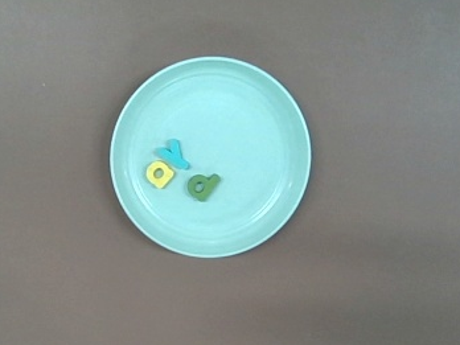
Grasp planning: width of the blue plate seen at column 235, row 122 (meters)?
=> About 0.20 m
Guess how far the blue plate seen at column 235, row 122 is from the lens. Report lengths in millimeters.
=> About 516 mm
